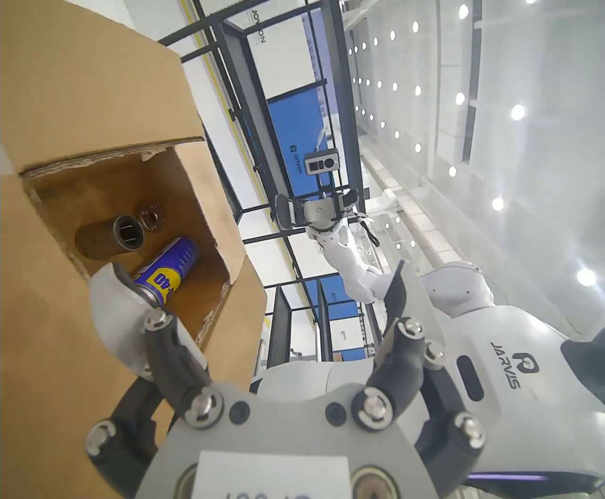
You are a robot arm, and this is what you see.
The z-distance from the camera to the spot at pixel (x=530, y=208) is 370 cm.
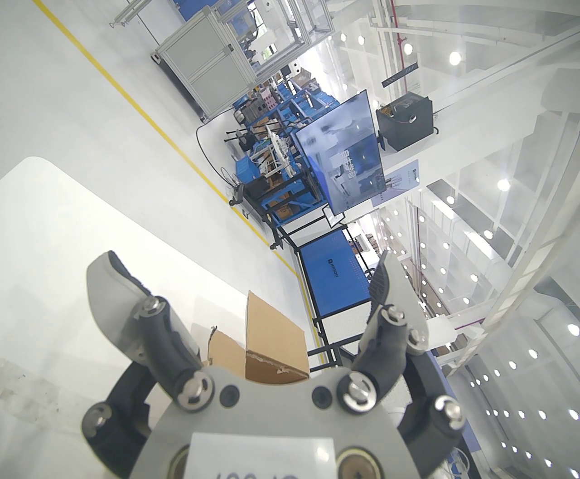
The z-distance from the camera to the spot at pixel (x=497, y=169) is 360 cm.
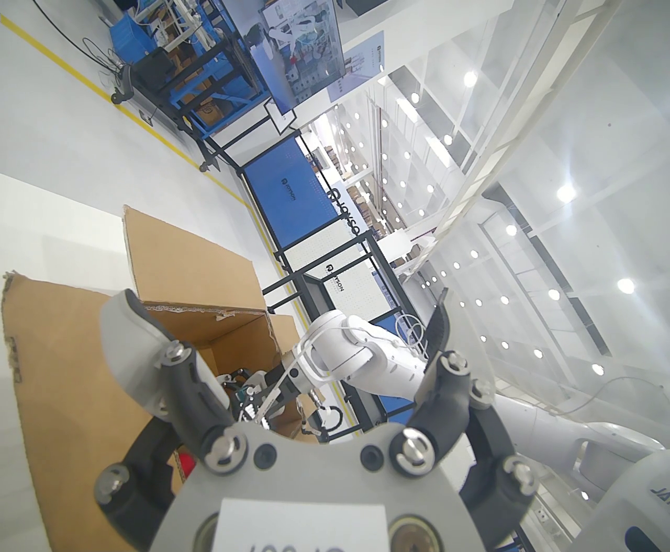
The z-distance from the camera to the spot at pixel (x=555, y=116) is 346 cm.
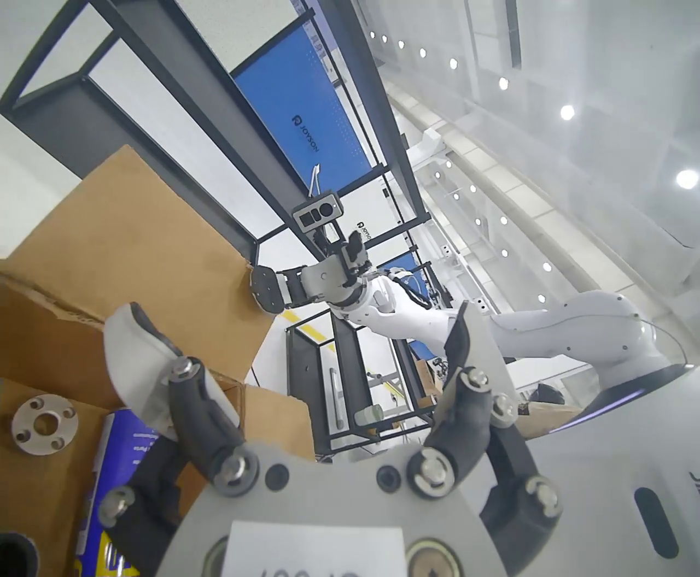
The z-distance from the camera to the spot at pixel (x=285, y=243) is 261 cm.
